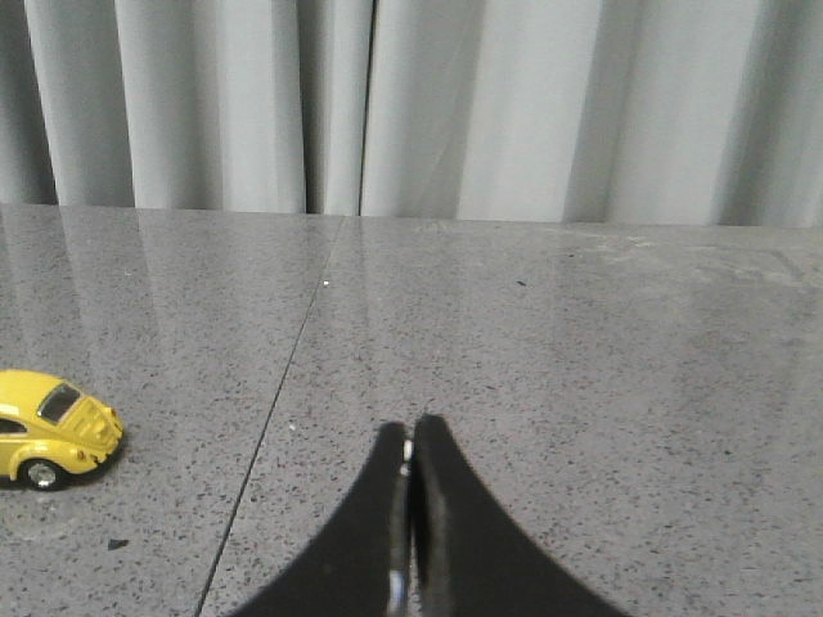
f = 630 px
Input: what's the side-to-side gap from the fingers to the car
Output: For the car: 159 millimetres left.
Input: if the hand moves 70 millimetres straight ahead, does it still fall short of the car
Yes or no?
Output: Yes.
